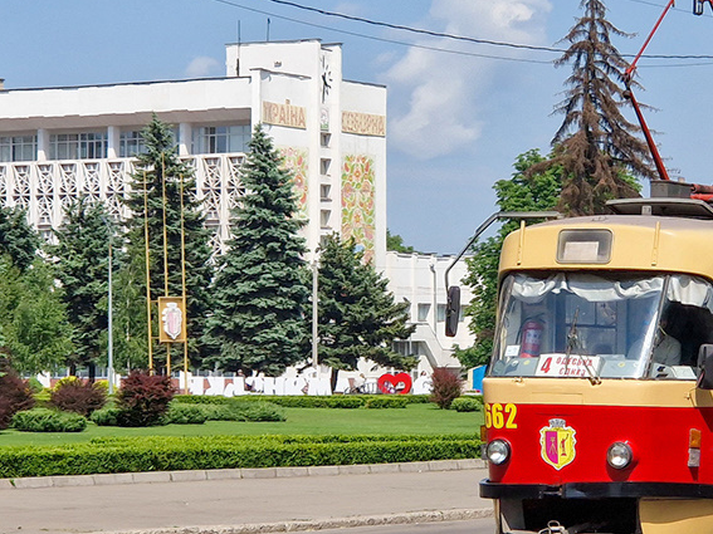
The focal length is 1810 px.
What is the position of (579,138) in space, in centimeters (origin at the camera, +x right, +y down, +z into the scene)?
(726, -419, 5883)

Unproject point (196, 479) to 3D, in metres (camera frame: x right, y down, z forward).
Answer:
(-2.57, 3.45, 29.94)

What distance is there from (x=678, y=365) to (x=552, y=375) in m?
1.02

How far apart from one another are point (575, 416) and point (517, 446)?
579 mm

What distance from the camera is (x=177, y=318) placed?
68109 millimetres

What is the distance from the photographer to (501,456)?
48.5 feet

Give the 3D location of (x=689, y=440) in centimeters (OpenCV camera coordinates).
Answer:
(264, 138, 1423)

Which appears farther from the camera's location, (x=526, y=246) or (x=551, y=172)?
(x=551, y=172)

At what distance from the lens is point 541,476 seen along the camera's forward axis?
14.5 m

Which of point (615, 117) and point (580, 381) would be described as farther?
point (615, 117)

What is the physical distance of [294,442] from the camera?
109 ft

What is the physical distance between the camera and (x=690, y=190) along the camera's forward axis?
17.7 m

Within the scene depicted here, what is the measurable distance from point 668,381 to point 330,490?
1436 cm

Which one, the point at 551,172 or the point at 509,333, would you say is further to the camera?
the point at 551,172

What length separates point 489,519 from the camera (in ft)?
80.9

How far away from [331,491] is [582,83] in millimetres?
33626

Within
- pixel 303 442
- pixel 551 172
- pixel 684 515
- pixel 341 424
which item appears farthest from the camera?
pixel 551 172

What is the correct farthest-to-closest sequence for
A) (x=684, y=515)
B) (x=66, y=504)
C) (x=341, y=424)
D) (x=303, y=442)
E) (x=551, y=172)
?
(x=551, y=172) → (x=341, y=424) → (x=303, y=442) → (x=66, y=504) → (x=684, y=515)

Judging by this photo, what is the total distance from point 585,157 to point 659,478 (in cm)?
4519

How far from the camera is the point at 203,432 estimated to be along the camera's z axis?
147 feet

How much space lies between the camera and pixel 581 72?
5910 centimetres

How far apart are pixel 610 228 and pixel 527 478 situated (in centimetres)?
215

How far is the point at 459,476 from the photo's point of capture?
104ft
